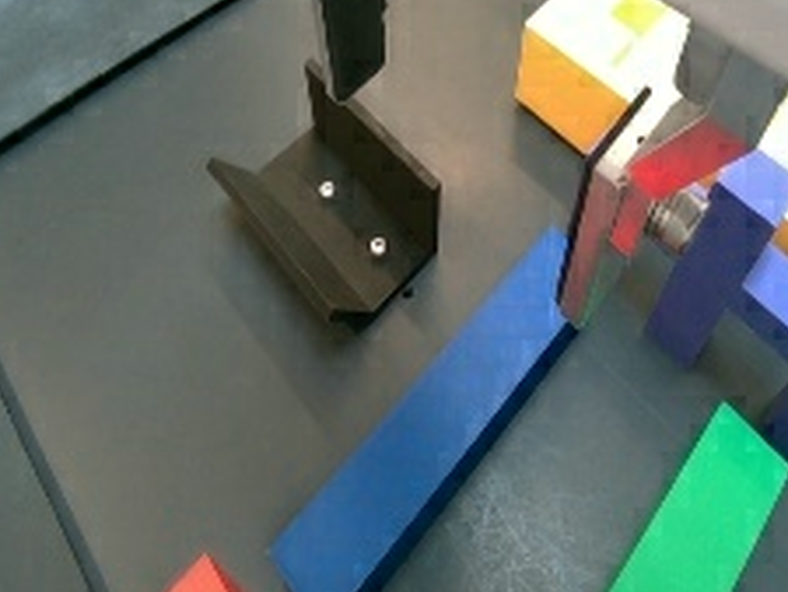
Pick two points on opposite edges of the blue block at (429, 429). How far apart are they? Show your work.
Physical span ≈ 4.5 cm
Edges: (401, 407), (476, 465)
Span in pixels = √((476 − 401)² + (465 − 407)²) = 95 px
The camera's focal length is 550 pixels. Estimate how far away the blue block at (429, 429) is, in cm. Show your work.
Distance from the camera = focal length × physical span ÷ span in pixels = 550 × 4.5 ÷ 95 = 26.1 cm
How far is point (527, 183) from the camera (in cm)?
38.2
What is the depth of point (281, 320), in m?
0.333
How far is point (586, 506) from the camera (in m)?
0.285
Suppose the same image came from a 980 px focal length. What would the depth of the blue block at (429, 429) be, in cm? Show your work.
Distance from the camera = focal length × physical span ÷ span in pixels = 980 × 4.5 ÷ 95 = 46.4 cm
